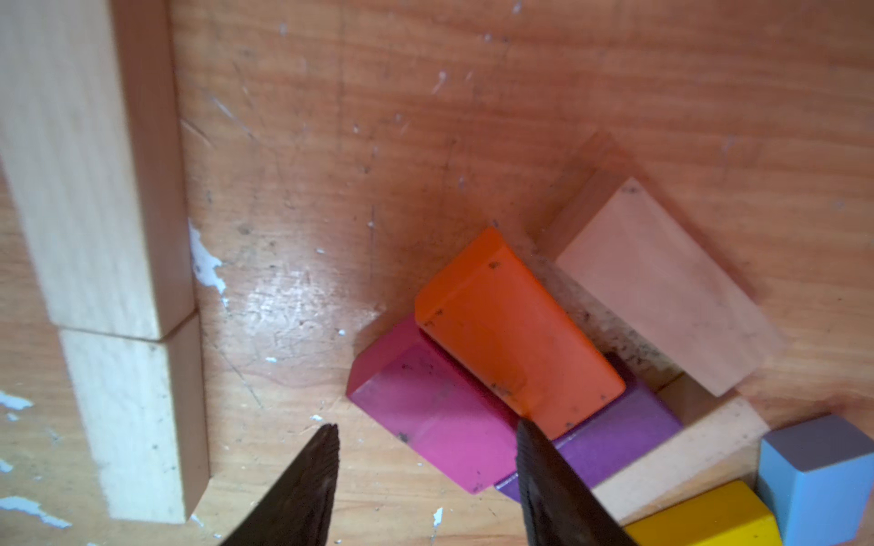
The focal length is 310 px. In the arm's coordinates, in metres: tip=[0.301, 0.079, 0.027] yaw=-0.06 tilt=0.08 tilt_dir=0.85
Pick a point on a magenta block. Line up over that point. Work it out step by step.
Magenta block: pixel (416, 401)
Going straight down, the gripper lands at: (430, 441)
Error right in the picture: about -0.004 m
Error up in the picture: about 0.017 m
Picture right, in the arm's axes = (cos(yaw), sin(yaw)) = (cos(-0.06), sin(-0.06)) = (0.998, -0.060)
Picture up, in the arm's axes = (-sin(yaw), cos(yaw)) = (0.060, 0.998)
Move = error right * picture right + error up * picture up = -0.004 * (0.998, -0.060) + 0.017 * (0.060, 0.998) = (-0.003, 0.017) m
Goal = tip + move = (0.301, 0.079) + (-0.003, 0.017) = (0.298, 0.096) m
Distance to move = sqrt((-0.003)^2 + 0.017^2) = 0.017 m
Lined up already (within 0.02 m)? 0.017 < 0.02, so yes
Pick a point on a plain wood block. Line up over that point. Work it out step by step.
Plain wood block: pixel (662, 288)
Going straight down, the gripper lands at: (430, 441)
Error right in the picture: about 0.060 m
Error up in the picture: about 0.048 m
Picture right, in the arm's axes = (cos(yaw), sin(yaw)) = (cos(-0.06), sin(-0.06)) = (0.998, -0.060)
Picture up, in the arm's axes = (-sin(yaw), cos(yaw)) = (0.060, 0.998)
Move = error right * picture right + error up * picture up = 0.060 * (0.998, -0.060) + 0.048 * (0.060, 0.998) = (0.063, 0.044) m
Goal = tip + move = (0.301, 0.079) + (0.063, 0.044) = (0.364, 0.123) m
Distance to move = sqrt(0.063^2 + 0.044^2) = 0.077 m
Lined up already (within 0.02 m)? 0.077 >= 0.02, so no
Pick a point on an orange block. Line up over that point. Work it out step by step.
Orange block: pixel (515, 331)
Going straight down, the gripper lands at: (430, 441)
Error right in the picture: about 0.022 m
Error up in the picture: about 0.038 m
Picture right, in the arm's axes = (cos(yaw), sin(yaw)) = (cos(-0.06), sin(-0.06)) = (0.998, -0.060)
Picture up, in the arm's axes = (-sin(yaw), cos(yaw)) = (0.060, 0.998)
Move = error right * picture right + error up * picture up = 0.022 * (0.998, -0.060) + 0.038 * (0.060, 0.998) = (0.024, 0.037) m
Goal = tip + move = (0.301, 0.079) + (0.024, 0.037) = (0.325, 0.116) m
Distance to move = sqrt(0.024^2 + 0.037^2) = 0.044 m
Lined up already (within 0.02 m)? 0.044 >= 0.02, so no
